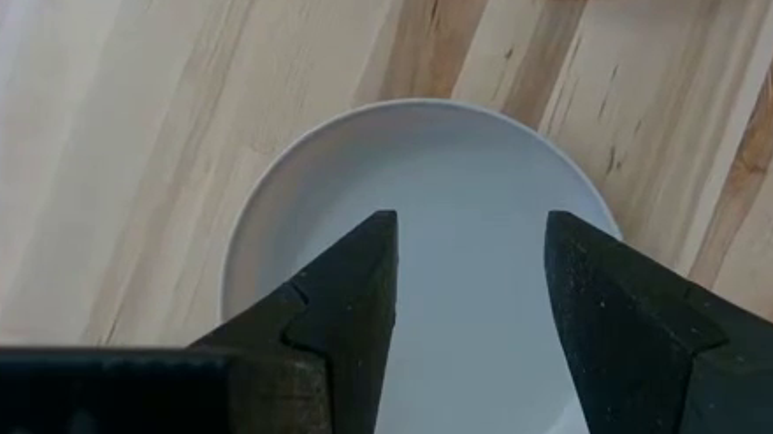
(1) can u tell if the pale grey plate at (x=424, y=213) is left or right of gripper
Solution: left
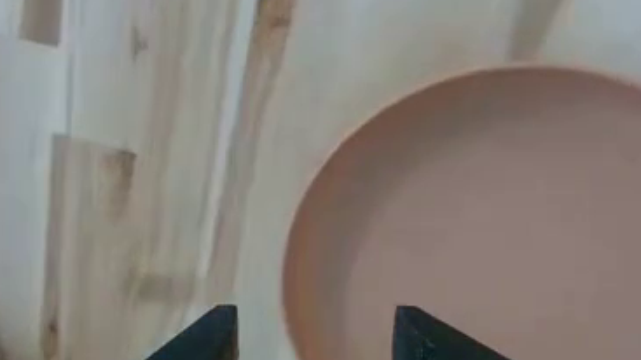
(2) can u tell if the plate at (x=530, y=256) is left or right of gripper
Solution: right
